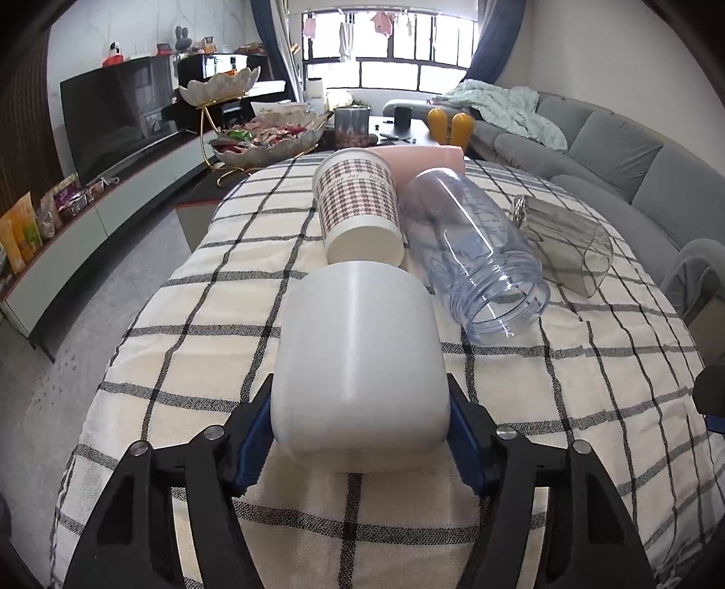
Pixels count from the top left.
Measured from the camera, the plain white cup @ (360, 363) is 82mm away.
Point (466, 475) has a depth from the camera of 70mm.
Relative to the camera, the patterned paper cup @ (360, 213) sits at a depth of 161mm.
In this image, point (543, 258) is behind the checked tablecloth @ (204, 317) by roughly 27mm.
